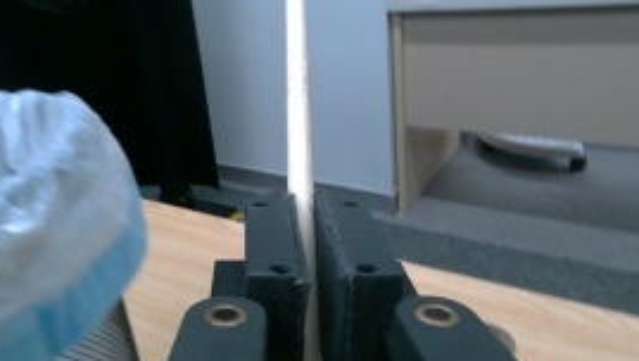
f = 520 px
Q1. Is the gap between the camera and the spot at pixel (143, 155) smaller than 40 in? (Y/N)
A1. N

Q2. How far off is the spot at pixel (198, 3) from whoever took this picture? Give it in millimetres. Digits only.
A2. 1845

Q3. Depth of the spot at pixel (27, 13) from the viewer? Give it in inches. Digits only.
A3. 55.3

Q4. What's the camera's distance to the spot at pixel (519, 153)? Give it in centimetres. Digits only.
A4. 206.7

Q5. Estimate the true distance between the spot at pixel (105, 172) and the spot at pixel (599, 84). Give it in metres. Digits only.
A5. 1.425

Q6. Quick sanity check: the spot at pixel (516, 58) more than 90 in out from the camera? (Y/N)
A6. N

